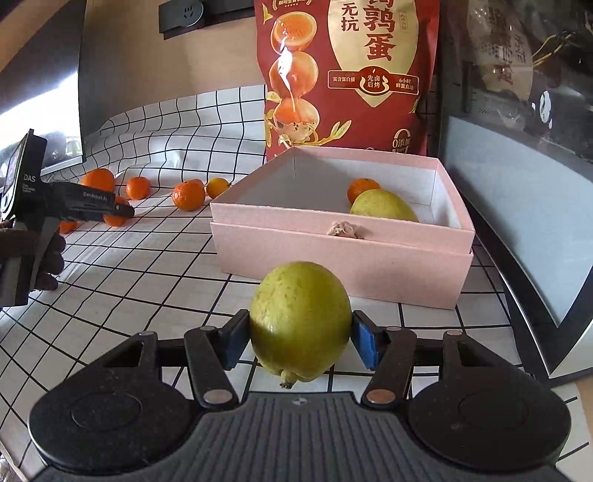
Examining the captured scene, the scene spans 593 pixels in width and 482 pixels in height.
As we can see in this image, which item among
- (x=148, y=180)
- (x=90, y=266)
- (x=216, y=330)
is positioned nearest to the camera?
(x=216, y=330)

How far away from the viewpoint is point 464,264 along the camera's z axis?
159mm

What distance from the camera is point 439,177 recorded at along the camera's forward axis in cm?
28.5

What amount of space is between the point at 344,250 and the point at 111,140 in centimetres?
57.2

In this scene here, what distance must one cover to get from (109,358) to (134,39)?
25.59 inches

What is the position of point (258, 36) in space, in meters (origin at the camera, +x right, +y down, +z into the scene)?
(-0.063, -0.326, 0.325)

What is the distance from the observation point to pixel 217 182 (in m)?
0.37

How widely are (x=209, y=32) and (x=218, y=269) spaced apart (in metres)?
0.45

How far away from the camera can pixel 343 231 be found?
0.18m

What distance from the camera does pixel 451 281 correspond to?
0.17 m

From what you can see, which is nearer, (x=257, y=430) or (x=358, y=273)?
(x=257, y=430)

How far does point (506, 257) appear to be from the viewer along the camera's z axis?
17.3 cm

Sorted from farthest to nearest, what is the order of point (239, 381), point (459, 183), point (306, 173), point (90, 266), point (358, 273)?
point (306, 173) → point (459, 183) → point (90, 266) → point (358, 273) → point (239, 381)

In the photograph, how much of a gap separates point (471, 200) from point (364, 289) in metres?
0.17

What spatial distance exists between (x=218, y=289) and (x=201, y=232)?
4.36 inches

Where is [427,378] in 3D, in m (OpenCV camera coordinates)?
(0.074, 0.074, 0.135)

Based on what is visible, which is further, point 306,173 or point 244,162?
point 244,162

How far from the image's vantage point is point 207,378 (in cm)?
6.3

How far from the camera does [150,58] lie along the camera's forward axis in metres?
0.41

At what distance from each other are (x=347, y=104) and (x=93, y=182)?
45.0 cm

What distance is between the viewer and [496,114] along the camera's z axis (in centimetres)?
27.1

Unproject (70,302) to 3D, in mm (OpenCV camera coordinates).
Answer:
(-231, 53, 204)

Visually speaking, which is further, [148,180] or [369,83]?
[148,180]
